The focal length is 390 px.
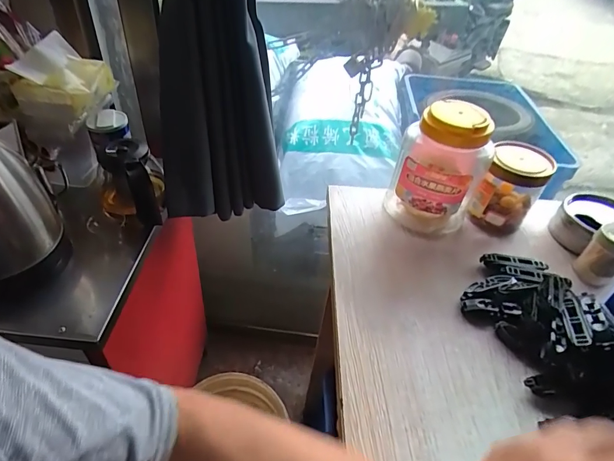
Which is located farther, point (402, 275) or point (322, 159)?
point (322, 159)

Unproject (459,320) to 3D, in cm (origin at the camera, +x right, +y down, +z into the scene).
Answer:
(18.2, 10.8, 48.6)

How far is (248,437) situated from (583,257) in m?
0.49

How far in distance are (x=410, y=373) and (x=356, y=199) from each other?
30.4cm

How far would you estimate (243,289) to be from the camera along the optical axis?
4.041ft

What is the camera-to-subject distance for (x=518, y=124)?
4.096 feet

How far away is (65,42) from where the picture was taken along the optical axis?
0.57 m

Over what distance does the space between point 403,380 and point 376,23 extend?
0.75 metres

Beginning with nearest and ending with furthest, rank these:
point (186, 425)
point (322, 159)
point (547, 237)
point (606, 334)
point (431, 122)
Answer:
1. point (186, 425)
2. point (606, 334)
3. point (431, 122)
4. point (547, 237)
5. point (322, 159)

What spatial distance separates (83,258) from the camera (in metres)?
0.62

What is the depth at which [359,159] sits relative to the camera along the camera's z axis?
1154mm

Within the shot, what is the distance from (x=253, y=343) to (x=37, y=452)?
1.05 metres

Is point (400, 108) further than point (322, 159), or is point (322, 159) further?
point (400, 108)

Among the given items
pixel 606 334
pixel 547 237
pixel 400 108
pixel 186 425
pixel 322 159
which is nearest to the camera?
pixel 186 425

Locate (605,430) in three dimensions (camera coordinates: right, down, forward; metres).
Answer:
(0.202, 0.136, 0.284)

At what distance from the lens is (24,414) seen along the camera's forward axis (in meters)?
0.22

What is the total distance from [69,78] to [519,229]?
27.89 inches

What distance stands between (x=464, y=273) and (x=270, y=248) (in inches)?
29.84

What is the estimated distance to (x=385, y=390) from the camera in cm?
40.5

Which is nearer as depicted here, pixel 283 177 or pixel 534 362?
pixel 534 362

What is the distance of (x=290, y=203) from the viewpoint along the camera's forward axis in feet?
3.66

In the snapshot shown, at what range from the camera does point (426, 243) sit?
23.07 inches

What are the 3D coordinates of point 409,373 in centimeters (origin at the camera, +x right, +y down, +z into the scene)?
(10.7, 15.1, 42.3)
